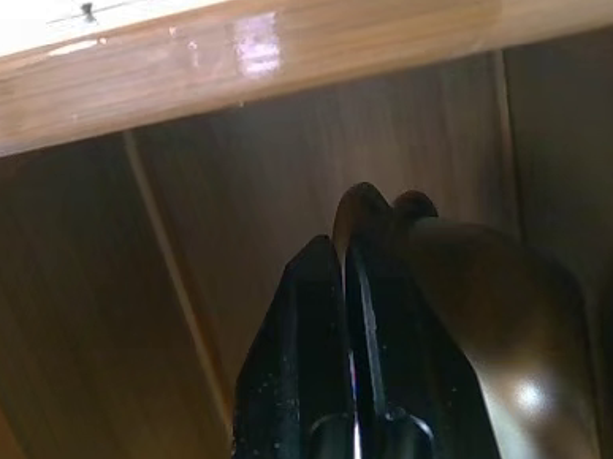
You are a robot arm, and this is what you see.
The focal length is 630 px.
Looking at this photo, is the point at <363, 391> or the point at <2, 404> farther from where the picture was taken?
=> the point at <2, 404>
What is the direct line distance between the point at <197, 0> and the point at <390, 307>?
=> ~4.7 centimetres
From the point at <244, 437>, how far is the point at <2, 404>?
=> ~10.5 centimetres
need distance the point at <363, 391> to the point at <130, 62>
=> ~5.1 centimetres
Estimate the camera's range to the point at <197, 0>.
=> ~7.6 centimetres
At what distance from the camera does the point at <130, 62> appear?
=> ~7.8 centimetres
